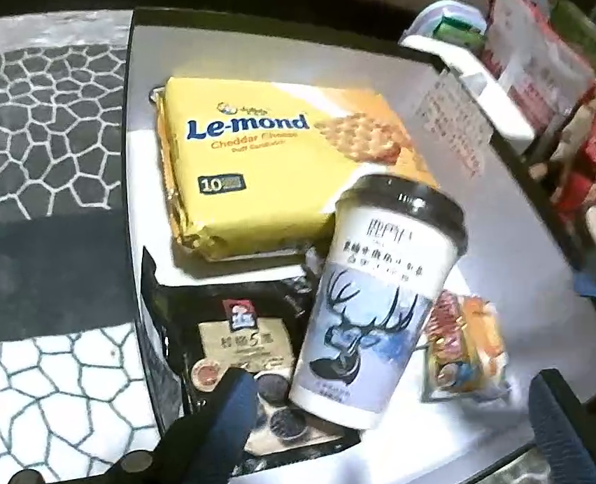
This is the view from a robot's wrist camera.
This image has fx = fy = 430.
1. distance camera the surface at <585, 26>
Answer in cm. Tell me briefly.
The camera is separated from the surface at <585, 26> by 41.5 cm.
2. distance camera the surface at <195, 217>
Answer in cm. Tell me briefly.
The camera is separated from the surface at <195, 217> by 24.9 cm.
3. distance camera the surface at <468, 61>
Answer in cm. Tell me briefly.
The camera is separated from the surface at <468, 61> by 45.9 cm.
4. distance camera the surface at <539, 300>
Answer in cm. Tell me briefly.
The camera is separated from the surface at <539, 300> by 29.4 cm.
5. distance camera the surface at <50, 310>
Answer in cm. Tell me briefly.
The camera is separated from the surface at <50, 310> by 24.9 cm.
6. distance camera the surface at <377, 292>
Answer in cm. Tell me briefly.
The camera is separated from the surface at <377, 292> by 21.7 cm.
